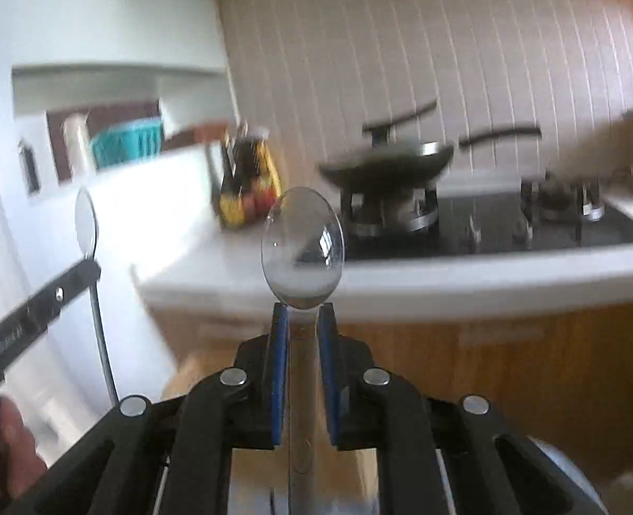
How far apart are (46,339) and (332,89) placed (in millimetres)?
982

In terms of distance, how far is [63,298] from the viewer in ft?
0.505

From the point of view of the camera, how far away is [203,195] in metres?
0.864

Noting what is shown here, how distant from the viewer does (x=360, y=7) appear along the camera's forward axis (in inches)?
29.90

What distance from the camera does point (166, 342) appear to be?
0.693 meters

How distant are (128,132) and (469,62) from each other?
0.969 meters

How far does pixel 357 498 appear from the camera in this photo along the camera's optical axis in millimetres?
256

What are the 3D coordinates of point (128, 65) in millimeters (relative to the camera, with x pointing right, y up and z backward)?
(-457, 463, -589)

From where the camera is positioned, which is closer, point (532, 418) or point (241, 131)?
point (532, 418)

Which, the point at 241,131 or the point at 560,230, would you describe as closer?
the point at 560,230

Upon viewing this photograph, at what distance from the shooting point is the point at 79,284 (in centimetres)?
16.7

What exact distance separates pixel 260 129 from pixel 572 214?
948mm

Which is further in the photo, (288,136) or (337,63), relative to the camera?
(288,136)

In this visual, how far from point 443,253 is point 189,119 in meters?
1.004

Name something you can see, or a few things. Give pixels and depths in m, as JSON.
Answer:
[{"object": "wok", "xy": [390, 161], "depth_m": 0.560}]

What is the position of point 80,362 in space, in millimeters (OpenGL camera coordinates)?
(-442, -207, -469)

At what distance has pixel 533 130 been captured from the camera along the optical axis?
45.0 centimetres

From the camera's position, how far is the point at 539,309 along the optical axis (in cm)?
38.0
